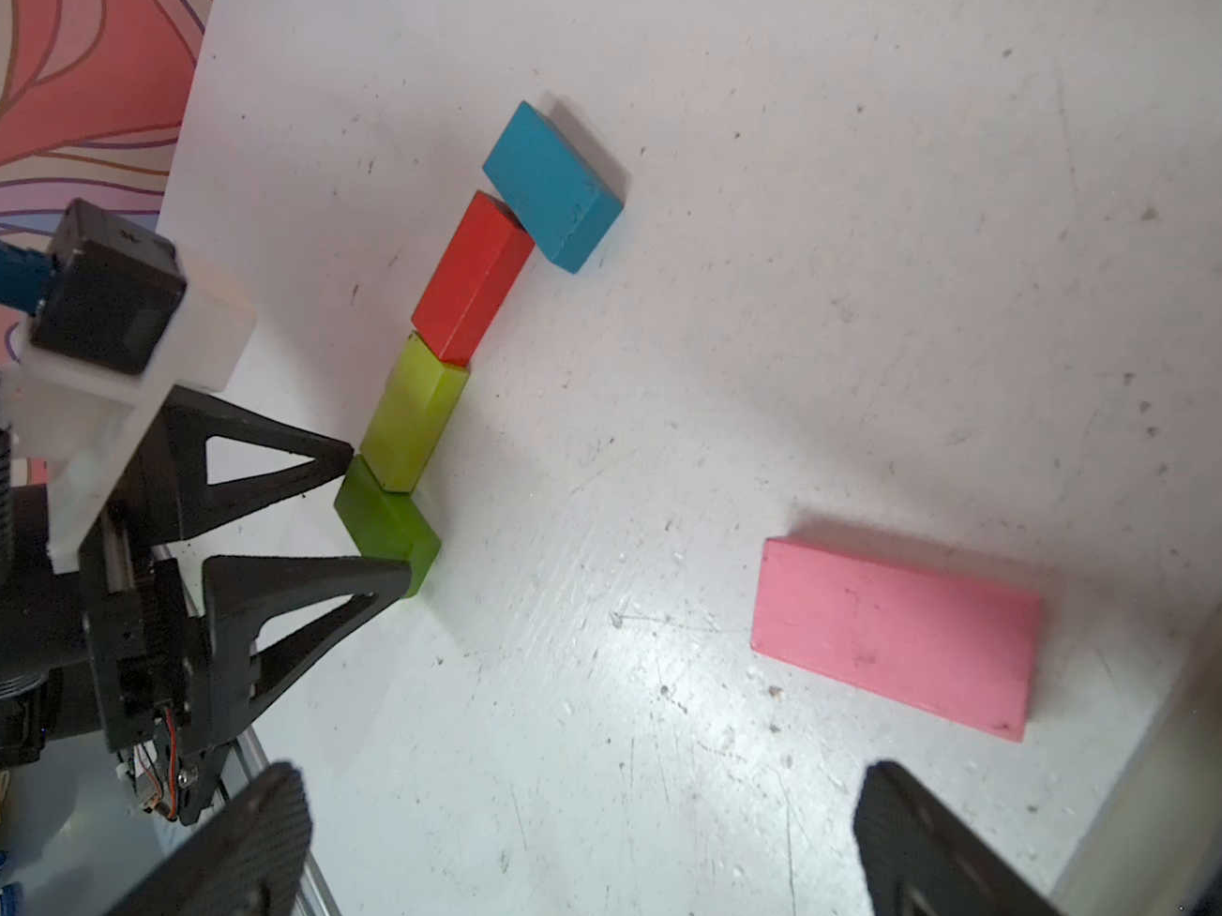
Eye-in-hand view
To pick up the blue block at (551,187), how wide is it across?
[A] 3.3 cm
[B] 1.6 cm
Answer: [A] 3.3 cm
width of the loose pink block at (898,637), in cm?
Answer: 2.9 cm
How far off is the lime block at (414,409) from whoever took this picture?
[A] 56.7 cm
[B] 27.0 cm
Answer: [B] 27.0 cm
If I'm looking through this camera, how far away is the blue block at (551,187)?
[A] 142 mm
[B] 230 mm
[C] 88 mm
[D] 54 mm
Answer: [B] 230 mm
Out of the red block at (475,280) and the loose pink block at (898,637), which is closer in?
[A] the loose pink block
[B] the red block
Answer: [A] the loose pink block
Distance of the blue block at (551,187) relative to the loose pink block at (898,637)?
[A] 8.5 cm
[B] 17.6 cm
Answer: [B] 17.6 cm
